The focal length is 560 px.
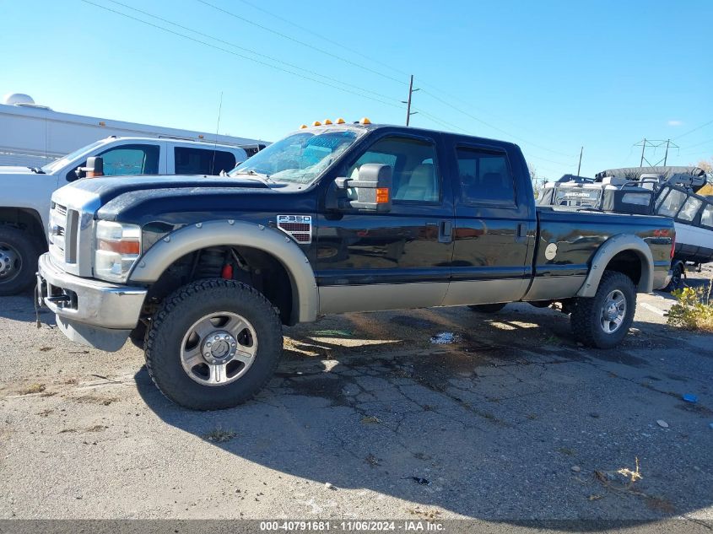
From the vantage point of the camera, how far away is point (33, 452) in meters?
3.15

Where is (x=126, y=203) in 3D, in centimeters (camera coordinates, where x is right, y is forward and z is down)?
(-143, 350, -39)

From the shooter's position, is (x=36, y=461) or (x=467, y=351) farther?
(x=467, y=351)

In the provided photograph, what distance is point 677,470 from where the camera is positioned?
352 centimetres

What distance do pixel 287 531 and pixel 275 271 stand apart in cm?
213

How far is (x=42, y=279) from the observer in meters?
4.09

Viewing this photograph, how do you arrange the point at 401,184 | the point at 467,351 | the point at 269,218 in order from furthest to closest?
1. the point at 467,351
2. the point at 401,184
3. the point at 269,218

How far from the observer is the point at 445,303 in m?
4.98

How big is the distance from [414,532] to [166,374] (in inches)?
73.6

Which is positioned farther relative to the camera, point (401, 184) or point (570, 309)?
point (570, 309)

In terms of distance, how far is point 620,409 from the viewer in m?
4.47

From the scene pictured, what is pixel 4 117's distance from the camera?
12.5 meters

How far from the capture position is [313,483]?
9.96 ft

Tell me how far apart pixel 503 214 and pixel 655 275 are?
2.65 meters

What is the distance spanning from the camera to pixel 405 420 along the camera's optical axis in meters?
3.92

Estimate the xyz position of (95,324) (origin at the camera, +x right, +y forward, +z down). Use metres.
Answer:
(-1.64, 3.53, 0.36)

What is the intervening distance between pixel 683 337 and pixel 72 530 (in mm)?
7381

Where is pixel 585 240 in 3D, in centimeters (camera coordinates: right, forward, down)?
(237, 583, -27)

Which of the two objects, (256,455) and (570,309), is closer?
(256,455)

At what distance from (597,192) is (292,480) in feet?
39.9

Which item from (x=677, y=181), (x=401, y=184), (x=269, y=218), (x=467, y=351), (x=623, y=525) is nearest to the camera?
(x=623, y=525)

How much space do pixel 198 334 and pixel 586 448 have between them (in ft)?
8.83

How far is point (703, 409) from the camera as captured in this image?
4.65m
